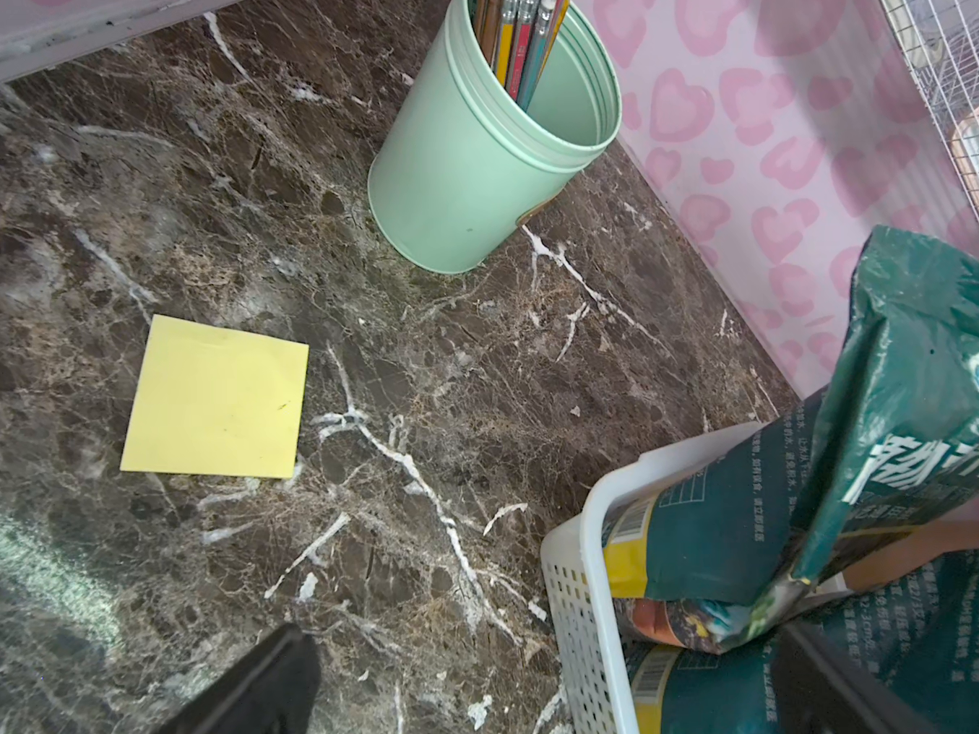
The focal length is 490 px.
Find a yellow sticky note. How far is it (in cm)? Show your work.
Pixel: (220, 385)
Endpoints: (205, 473), (233, 330)
Apparent size = √((233 - 205)² + (473 - 330)²) = 146 px
Physical size ≈ 7.7 cm
Distance from the camera = focal length × physical size / apparent size = 490 × 7.7 / 146 = 25.8 cm
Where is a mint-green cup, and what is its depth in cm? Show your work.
Pixel: (471, 165)
Endpoints: (409, 93), (575, 173)
Apparent size = √((575 - 409)² + (173 - 93)²) = 184 px
Physical size ≈ 10.7 cm
Distance from the camera = focal length × physical size / apparent size = 490 × 10.7 / 184 = 28.5 cm
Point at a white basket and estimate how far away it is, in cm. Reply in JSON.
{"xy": [572, 553], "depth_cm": 29.5}
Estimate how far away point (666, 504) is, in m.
0.284
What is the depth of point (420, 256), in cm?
35.8
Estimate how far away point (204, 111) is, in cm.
30.5
